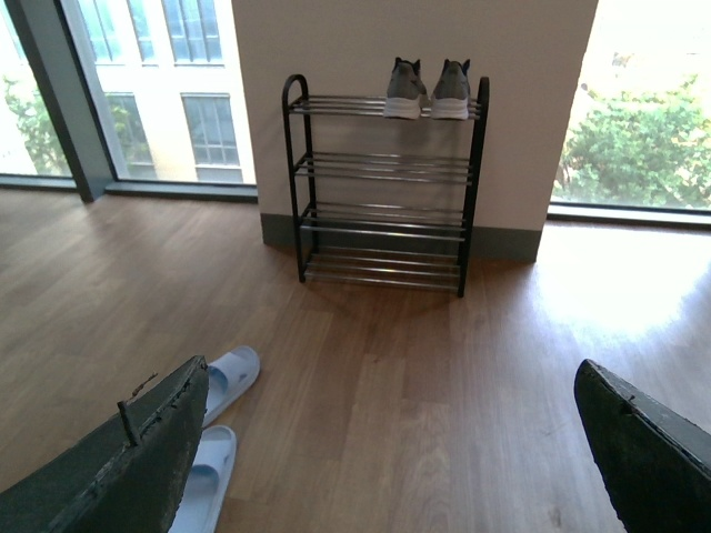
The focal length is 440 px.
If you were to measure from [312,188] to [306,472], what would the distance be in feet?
2.64

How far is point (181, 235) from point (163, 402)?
1.47 metres

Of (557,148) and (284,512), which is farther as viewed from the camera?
(557,148)

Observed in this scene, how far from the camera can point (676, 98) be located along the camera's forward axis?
139.0 centimetres

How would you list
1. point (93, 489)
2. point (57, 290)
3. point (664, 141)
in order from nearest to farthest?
1. point (93, 489)
2. point (57, 290)
3. point (664, 141)

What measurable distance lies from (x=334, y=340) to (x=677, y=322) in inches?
33.04

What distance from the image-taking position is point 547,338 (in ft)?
3.38

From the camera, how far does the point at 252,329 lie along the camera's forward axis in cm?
105.3

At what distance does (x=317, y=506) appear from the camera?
70.0 centimetres

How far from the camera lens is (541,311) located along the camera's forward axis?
1113 mm

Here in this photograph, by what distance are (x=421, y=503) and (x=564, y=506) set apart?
22.7 centimetres

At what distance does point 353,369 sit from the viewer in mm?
945

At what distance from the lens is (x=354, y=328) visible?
1055 mm

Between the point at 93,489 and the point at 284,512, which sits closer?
the point at 93,489

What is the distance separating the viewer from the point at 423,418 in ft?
2.76

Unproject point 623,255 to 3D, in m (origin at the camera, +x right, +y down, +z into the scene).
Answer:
(0.823, -0.047, 1.347)

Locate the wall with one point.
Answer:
(532, 111)

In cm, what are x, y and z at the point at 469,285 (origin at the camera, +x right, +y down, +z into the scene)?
(31.1, 4.0, 120.8)
